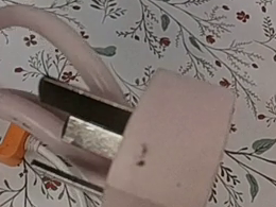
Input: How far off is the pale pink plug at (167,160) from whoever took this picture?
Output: about 5.8 centimetres
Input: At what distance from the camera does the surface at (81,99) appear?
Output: about 8.3 centimetres
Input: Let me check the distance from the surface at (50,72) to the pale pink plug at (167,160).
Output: about 30.6 centimetres
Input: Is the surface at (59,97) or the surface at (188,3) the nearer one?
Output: the surface at (59,97)
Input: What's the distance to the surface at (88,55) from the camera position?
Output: about 9.1 centimetres
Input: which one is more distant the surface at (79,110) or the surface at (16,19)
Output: the surface at (16,19)
